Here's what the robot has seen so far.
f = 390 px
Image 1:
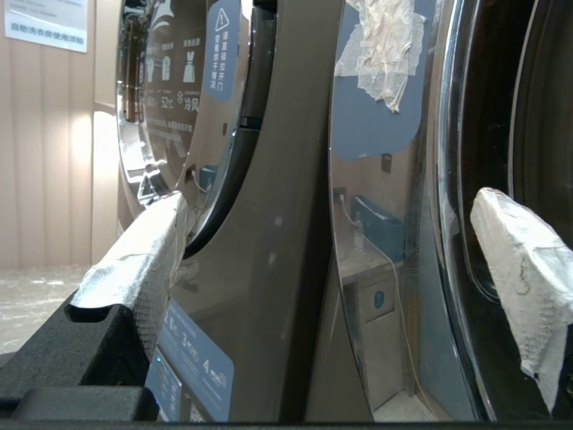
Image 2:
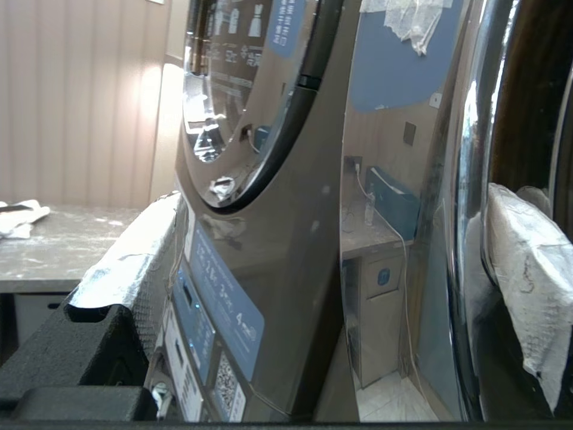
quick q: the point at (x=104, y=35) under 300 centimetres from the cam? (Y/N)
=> Y
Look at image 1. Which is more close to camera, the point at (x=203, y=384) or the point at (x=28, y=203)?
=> the point at (x=203, y=384)
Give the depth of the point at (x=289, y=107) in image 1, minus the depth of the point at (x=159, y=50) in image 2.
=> -99.7 centimetres
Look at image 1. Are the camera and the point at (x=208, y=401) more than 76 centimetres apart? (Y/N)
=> N
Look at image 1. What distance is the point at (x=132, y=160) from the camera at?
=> 69.2 centimetres
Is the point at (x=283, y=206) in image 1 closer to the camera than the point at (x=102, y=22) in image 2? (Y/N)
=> Y
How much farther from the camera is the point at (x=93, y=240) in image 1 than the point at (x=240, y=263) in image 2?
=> 96.0 centimetres
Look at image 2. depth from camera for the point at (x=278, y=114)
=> 40.8 centimetres
